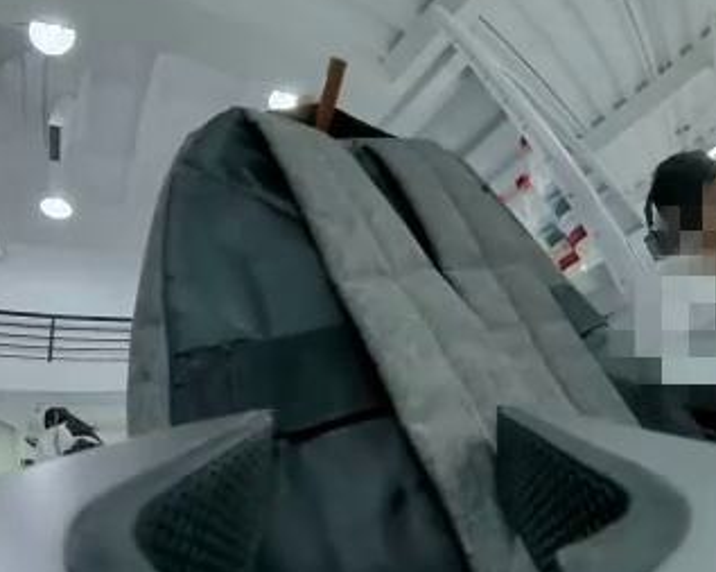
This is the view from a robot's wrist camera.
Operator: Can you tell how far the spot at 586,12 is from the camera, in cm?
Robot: The spot at 586,12 sits about 131.6 cm away.
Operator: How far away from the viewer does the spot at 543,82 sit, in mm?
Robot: The spot at 543,82 sits about 1764 mm away.
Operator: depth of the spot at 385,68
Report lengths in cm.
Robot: 146.1 cm from the camera.
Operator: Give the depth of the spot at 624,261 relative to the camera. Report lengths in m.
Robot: 0.296 m or so.
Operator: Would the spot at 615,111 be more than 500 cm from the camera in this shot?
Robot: Nope.
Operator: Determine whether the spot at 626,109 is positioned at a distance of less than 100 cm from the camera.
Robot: Nope.
